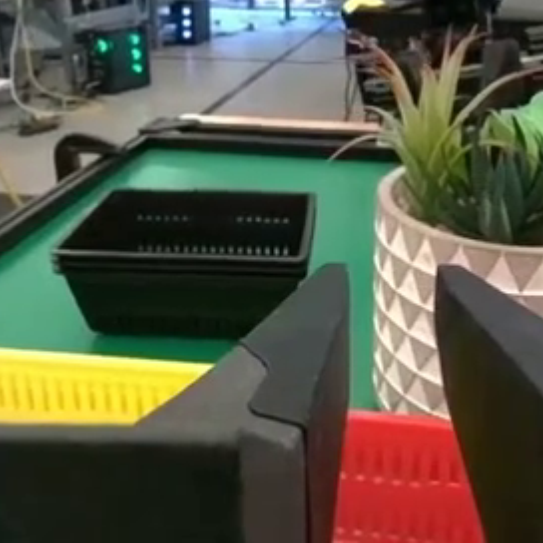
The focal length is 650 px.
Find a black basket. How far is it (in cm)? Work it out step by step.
Location: (180, 262)
Edges: (54, 259), (306, 267)
Size in pixels = √((306 − 54)² + (267 − 259)²) = 252 px
Actual size ≈ 15.2 cm
Distance from the camera = focal length × actual size / size in pixels = 650 × 15.2 / 252 = 39.2 cm
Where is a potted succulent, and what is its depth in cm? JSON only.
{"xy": [522, 190], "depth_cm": 26.8}
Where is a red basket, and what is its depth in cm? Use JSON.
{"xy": [408, 504], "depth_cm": 24.7}
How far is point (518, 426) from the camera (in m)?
0.07
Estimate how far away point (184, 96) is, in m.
4.59
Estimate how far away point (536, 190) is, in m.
0.27
